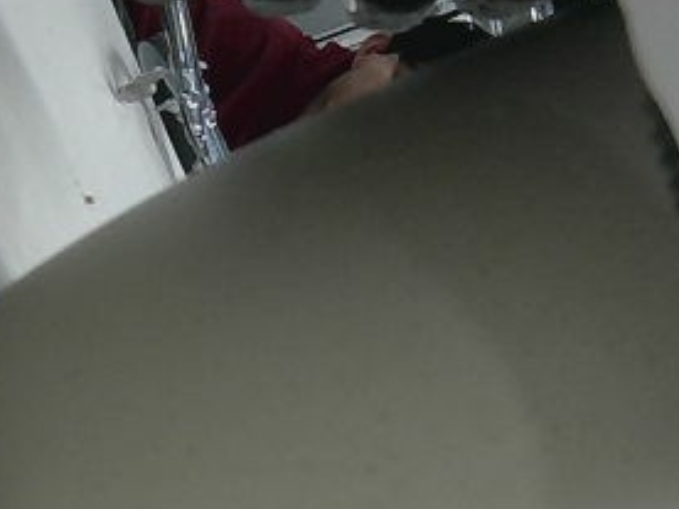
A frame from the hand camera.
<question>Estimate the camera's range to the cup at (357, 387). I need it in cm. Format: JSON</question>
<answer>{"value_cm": 12.5}</answer>
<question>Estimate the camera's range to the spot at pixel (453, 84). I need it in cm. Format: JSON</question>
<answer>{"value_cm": 13.3}</answer>
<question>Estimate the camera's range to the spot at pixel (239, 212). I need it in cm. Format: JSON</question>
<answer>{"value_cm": 13.5}</answer>
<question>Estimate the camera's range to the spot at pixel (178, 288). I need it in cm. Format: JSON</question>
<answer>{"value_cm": 13.4}</answer>
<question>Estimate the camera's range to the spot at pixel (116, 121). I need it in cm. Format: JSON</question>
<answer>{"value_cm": 42.8}</answer>
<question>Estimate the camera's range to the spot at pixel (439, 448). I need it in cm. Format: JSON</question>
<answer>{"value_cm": 12.4}</answer>
